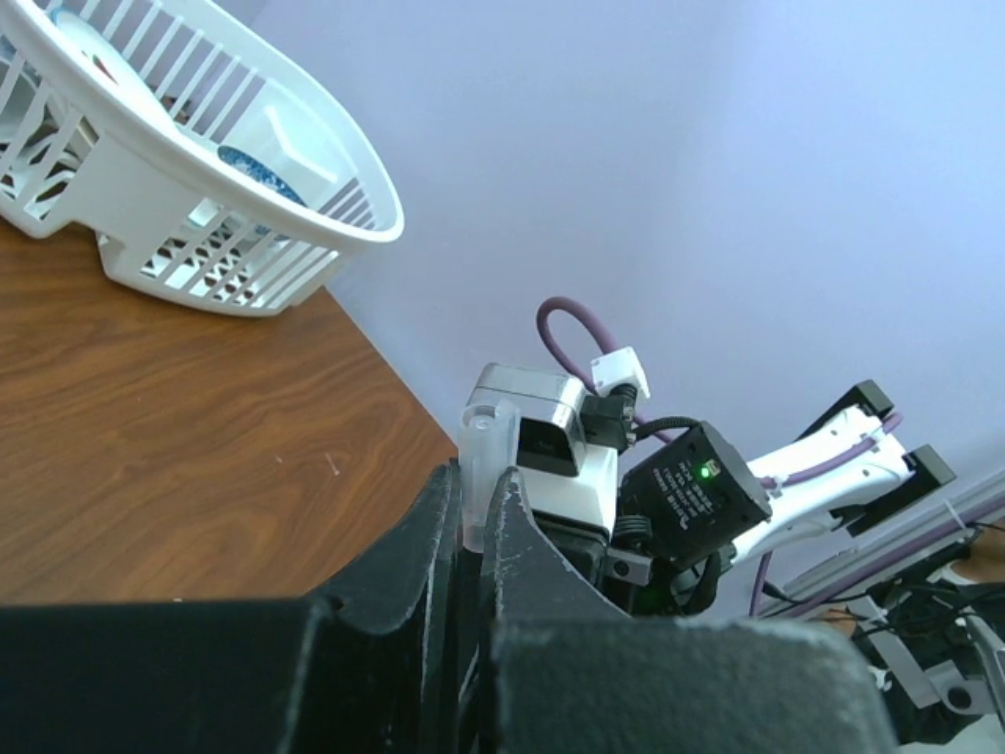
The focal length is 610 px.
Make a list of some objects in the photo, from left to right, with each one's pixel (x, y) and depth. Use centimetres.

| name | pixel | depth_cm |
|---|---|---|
| white plastic basket | [170, 220] | 47.0 |
| blue patterned dish | [234, 157] | 65.5 |

